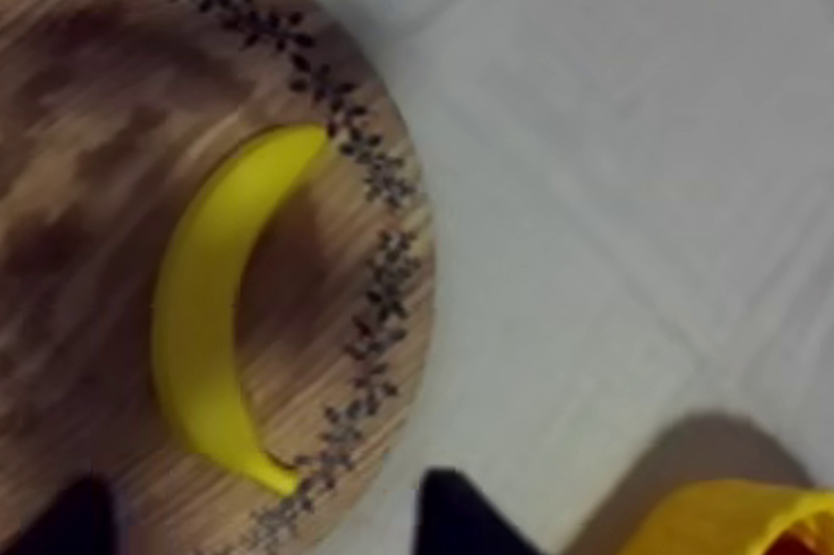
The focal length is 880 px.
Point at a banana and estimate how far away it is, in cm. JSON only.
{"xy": [250, 184], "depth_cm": 32.6}
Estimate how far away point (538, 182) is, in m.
0.38
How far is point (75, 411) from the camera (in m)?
0.35
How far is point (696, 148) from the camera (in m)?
0.39
